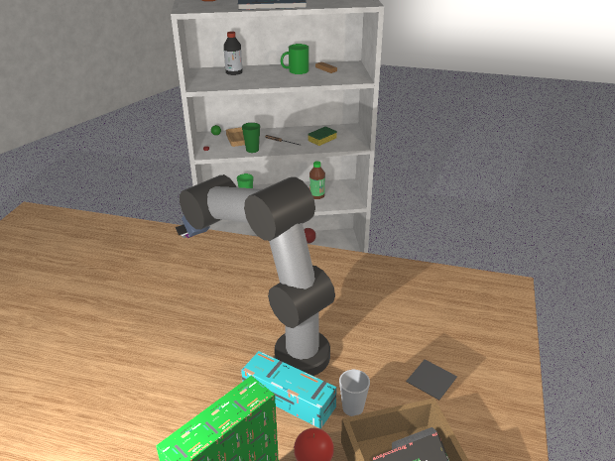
What's the depth of the tile located at 431,379 in this frame?
Its depth is about 137cm.
Find the depth of the spot at pixel 318,308.
Its depth is about 130cm.
Can you tell how far the box located at 294,389 is from the camera?
It's about 126cm away.
Depth estimate for the cup located at 353,384, please.
The camera is 130cm from the cup located at 353,384.
Work out how much farther the spot at pixel 296,108 lies from the camera than the spot at pixel 420,369 does.
Around 94cm deeper.
Tell me how far into the scene the spot at pixel 307,357 sits, measured from the camera.
Maybe 138cm.
Next, the distance between the spot at pixel 285,323 and the box located at 294,389.
Estimated: 14cm.
